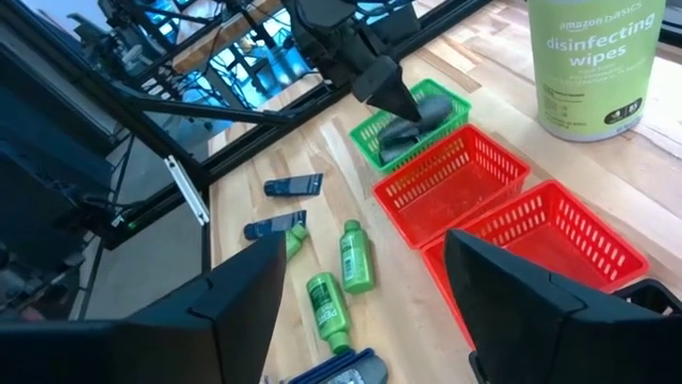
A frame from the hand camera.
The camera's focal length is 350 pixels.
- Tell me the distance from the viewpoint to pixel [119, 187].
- 314 cm.
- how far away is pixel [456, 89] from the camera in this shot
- 58 cm.
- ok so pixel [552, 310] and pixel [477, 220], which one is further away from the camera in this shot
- Pixel [477, 220].
